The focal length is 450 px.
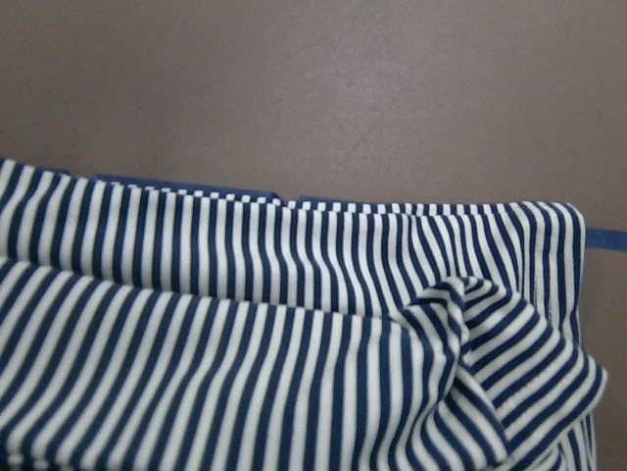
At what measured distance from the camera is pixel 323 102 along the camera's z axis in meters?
0.201

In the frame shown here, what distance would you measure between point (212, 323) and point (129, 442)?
1.58 inches

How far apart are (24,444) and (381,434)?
99 mm

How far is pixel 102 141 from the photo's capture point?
0.177 m

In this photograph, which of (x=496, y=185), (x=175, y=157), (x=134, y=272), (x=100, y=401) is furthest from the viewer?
(x=496, y=185)

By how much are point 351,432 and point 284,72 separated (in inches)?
5.89

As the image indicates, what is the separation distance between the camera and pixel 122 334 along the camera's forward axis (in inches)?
5.56

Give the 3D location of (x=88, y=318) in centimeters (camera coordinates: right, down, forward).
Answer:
(-7.0, 2.6, 14.1)

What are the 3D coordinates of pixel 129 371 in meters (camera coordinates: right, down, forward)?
(-0.057, 0.042, 0.139)

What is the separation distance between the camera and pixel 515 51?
23.2cm

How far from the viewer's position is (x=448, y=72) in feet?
0.722

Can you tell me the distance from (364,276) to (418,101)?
92 mm

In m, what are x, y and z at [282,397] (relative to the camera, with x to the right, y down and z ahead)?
(-0.010, 0.049, 0.135)

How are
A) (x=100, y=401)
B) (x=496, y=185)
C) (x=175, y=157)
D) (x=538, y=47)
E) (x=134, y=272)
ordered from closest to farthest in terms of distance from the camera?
1. (x=100, y=401)
2. (x=134, y=272)
3. (x=175, y=157)
4. (x=496, y=185)
5. (x=538, y=47)

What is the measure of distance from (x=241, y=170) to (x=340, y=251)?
0.052 m

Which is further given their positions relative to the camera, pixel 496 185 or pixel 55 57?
pixel 496 185

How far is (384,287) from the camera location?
172 millimetres

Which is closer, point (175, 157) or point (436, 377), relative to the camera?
point (436, 377)

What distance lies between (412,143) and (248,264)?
95 millimetres

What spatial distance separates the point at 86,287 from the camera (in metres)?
0.146

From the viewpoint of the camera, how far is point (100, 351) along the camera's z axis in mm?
139

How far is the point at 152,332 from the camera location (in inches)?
5.63

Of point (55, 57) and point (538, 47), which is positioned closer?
point (55, 57)
